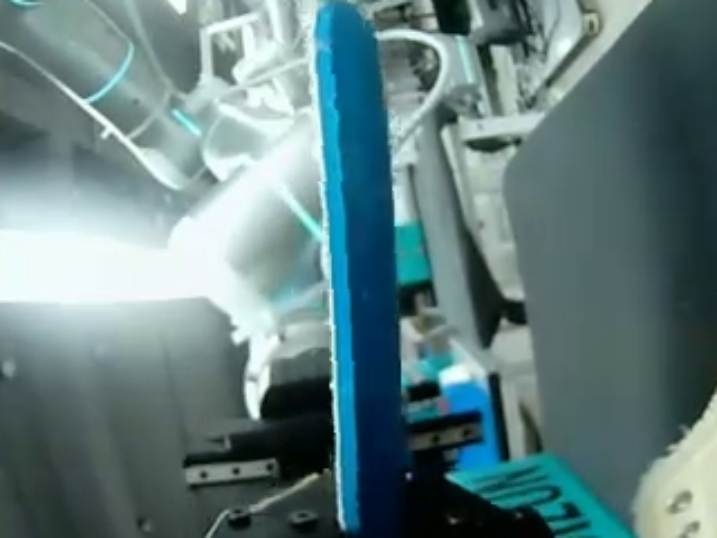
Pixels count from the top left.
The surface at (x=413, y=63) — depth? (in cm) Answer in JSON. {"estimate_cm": 394}
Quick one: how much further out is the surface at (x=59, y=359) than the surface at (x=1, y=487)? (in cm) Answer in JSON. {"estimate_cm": 75}
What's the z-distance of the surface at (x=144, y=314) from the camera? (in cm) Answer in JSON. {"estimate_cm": 362}
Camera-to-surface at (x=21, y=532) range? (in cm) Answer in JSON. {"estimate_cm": 179}
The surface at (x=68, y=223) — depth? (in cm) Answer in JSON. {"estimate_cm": 269}
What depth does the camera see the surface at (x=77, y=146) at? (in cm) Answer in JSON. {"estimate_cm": 276}
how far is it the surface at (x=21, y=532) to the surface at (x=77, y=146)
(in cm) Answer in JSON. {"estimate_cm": 244}
